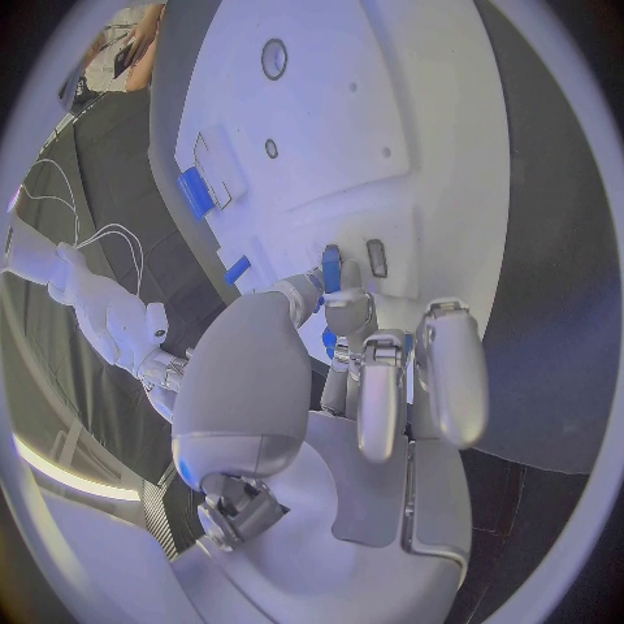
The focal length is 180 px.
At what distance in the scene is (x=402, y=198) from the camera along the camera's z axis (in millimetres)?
83

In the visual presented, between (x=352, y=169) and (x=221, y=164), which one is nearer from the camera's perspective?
(x=352, y=169)

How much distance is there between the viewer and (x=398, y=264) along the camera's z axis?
0.104 meters

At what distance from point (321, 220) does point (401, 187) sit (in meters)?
0.063

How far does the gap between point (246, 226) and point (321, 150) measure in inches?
5.88

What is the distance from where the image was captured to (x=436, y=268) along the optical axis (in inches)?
3.70

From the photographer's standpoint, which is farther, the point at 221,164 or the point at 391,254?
the point at 221,164

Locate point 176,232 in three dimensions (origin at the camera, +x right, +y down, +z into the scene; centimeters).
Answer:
(-79.2, -37.9, 78.6)

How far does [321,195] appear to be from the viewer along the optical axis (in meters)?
0.109

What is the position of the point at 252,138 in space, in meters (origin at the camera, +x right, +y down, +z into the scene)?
(-0.050, -0.115, 0.112)

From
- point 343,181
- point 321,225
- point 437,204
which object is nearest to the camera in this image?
point 437,204

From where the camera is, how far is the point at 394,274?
110 mm

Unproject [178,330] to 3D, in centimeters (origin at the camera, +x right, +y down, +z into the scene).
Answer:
(-83.9, 8.0, 90.1)

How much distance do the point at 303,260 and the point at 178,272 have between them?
3.448 feet

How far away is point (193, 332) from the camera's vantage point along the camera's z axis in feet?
3.232

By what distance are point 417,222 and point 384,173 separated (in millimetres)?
30

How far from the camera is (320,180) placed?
0.102 m

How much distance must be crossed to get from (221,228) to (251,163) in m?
0.157

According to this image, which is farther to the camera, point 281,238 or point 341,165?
point 281,238

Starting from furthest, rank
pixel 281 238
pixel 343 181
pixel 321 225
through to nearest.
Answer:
pixel 281 238, pixel 321 225, pixel 343 181

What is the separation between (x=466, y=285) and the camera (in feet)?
0.279

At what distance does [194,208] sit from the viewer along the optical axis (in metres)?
0.203

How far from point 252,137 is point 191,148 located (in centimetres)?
15.7
